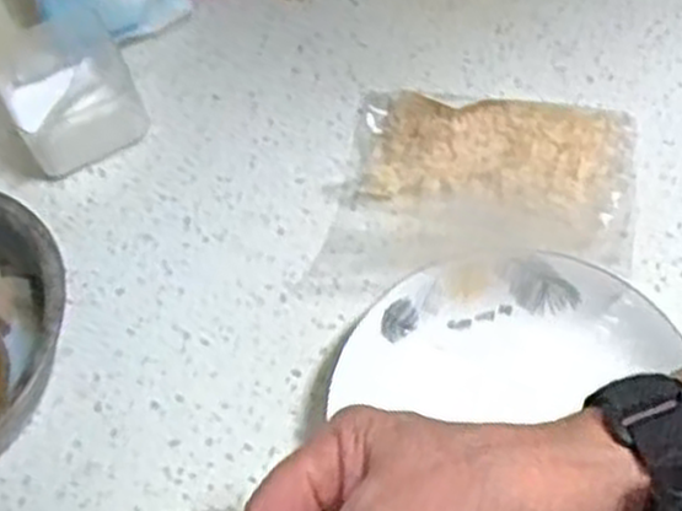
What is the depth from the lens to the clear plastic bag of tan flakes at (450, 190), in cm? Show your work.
Edges: (332, 186), (635, 186)
Real size parallel to the image plane ≈ 17.1 cm
Apparent size = 635 - 332 = 303 px
Focal length ≈ 990 px
Depth = focal length * real size / apparent size = 990 * 17.1 / 303 = 55.9 cm
